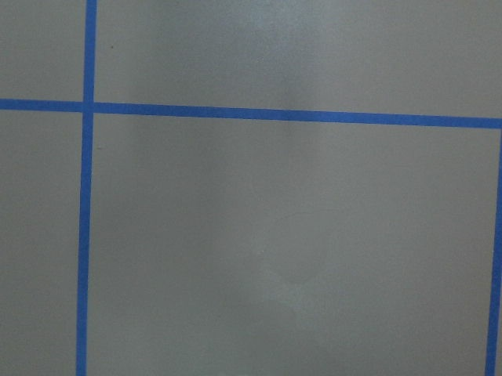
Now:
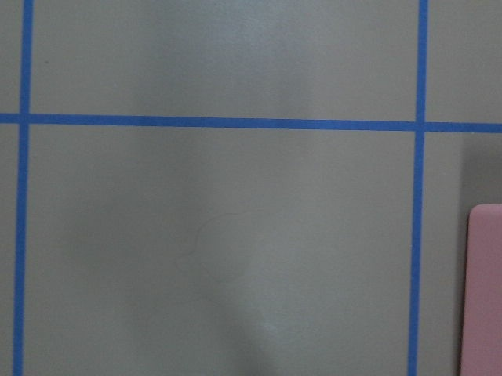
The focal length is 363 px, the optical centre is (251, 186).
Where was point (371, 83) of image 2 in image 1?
[458, 75]
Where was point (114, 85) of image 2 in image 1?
[183, 73]
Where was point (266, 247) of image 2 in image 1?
[339, 249]
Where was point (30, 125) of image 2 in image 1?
[94, 114]
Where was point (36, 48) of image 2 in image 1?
[101, 31]
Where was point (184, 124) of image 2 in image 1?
[256, 116]
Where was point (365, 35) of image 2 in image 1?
[454, 22]
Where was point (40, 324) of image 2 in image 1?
[103, 323]
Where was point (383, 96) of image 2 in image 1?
[471, 89]
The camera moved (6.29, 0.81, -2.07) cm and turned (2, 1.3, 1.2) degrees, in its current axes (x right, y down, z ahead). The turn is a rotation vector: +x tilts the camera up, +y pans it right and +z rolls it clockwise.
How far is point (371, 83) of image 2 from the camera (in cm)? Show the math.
In image 1: (458, 75)
Lens distortion: small
Corrected for the turn = (458, 75) rotated by (-2, -1.3, -1.2) degrees = (443, 86)
Parallax in x = 443 − 371 = 72 px
Pixels from centre = 443 − 251 = 192 px
Depth = (focal length × move right − pixels from centre × move ahead) / parallax = (363 × 6.29 − 192 × (-2.07)) / 72 = (2283.27 − (-397.44)) / 72 = 2680.71 / 72 = 37.2 cm
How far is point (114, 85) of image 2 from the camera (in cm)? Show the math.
In image 1: (183, 73)
Lens distortion: small
Corrected for the turn = (183, 73) rotated by (-2, -1.3, -1.2) degrees = (173, 88)
Parallax in x = 173 − 114 = 59 px
Pixels from centre = 173 − 251 = -78 px
Depth = (focal length × move right − pixels from centre × move ahead) / parallax = (363 × 6.29 − (-78) × (-2.07)) / 59 = (2283.27 − 161.46) / 59 = 2121.81 / 59 = 36.0 cm
